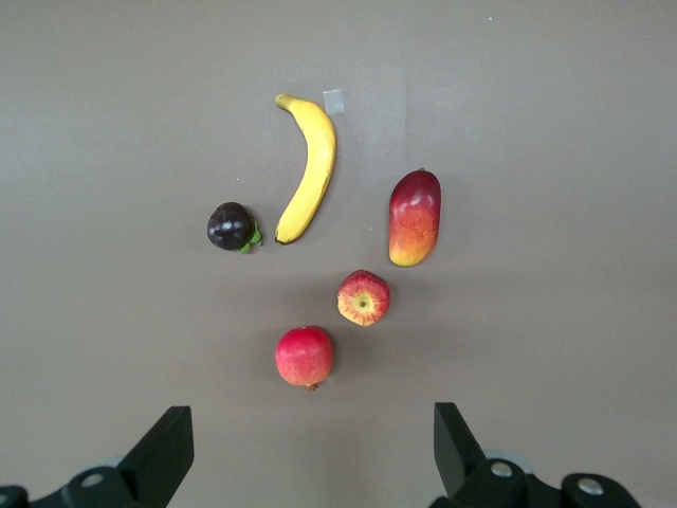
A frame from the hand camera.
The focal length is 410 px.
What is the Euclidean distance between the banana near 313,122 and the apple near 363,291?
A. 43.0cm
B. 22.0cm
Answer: B
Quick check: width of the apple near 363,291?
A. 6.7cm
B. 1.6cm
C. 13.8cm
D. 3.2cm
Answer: A
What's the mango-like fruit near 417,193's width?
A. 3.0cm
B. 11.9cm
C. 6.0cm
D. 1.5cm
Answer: C
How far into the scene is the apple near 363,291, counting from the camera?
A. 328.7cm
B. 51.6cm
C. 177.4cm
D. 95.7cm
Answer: B
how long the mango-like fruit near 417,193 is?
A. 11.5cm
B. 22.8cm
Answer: A
